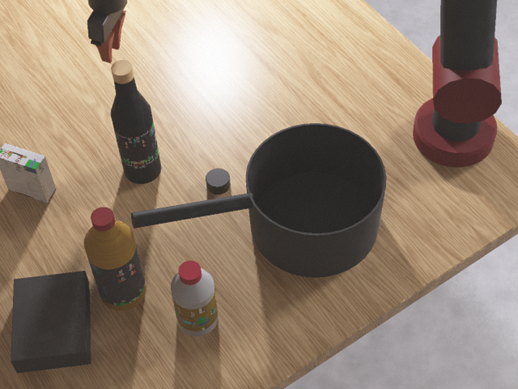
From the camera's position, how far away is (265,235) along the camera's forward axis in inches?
53.51

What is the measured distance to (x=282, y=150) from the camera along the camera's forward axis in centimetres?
144.4

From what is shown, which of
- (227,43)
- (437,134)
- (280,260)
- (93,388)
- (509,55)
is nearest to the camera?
(93,388)

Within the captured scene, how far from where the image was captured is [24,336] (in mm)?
1309

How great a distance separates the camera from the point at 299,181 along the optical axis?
1494 millimetres

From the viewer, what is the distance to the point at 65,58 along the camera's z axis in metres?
1.672

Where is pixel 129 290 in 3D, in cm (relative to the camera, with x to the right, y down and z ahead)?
(-18.0, 13.4, 133.6)

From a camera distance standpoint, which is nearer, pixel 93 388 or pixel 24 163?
pixel 93 388

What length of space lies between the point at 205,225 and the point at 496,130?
483 mm

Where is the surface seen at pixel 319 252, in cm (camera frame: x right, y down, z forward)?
(8.4, 8.1, 133.7)

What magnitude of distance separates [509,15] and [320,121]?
5.416 ft

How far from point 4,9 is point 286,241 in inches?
30.30

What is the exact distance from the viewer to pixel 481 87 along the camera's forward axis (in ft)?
4.485

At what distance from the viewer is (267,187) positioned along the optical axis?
1484 millimetres

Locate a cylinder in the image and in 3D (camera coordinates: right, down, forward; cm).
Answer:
[218, 181], at (-6.3, -2.1, 147.8)

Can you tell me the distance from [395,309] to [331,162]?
0.253m

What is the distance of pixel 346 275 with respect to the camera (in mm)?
1395

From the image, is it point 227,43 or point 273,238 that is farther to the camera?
point 227,43
